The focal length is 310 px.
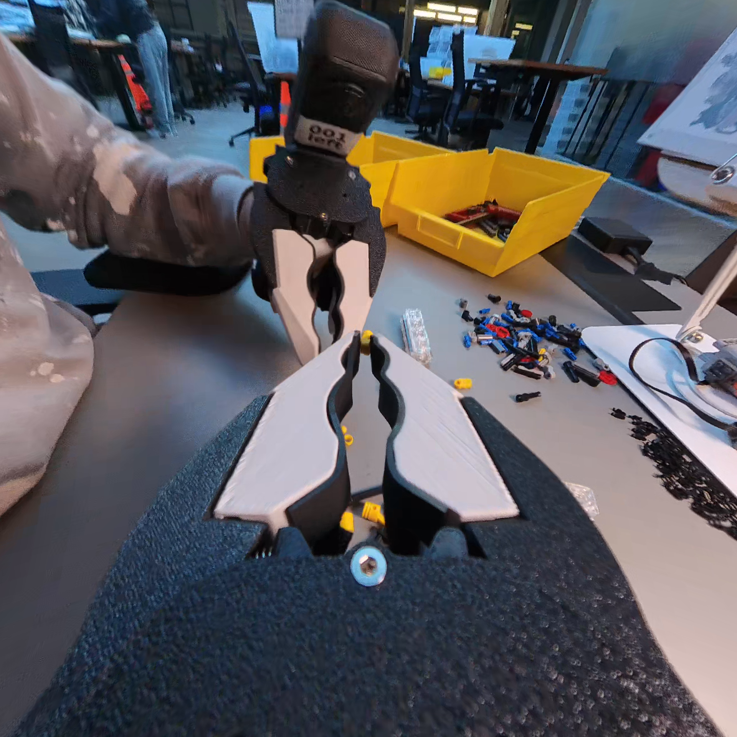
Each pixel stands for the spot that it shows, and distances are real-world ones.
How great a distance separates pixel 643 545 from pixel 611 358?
0.629 feet

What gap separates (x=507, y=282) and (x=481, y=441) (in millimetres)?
413

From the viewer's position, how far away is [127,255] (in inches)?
12.48

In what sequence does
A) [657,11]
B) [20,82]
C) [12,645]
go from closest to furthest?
1. [12,645]
2. [20,82]
3. [657,11]

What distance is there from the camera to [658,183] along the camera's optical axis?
3809 mm

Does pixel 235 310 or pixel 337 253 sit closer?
pixel 337 253

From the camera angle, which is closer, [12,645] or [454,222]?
[12,645]

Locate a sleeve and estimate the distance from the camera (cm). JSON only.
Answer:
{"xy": [119, 191], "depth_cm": 27.4}

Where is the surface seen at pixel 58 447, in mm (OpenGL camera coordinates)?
(-216, -55, -215)

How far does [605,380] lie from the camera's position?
299 millimetres

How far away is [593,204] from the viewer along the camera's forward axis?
3.25 metres

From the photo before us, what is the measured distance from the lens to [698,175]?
0.822 ft

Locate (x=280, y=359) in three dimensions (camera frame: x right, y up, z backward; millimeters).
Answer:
(-83, 9, -292)

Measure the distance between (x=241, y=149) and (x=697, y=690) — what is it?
456.6cm

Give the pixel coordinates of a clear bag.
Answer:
[417, 335]

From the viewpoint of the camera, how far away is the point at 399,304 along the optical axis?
37.4cm

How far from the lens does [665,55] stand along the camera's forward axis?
3473 mm

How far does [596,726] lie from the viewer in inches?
1.47

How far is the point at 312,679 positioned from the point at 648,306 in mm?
542

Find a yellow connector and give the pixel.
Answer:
[366,342]
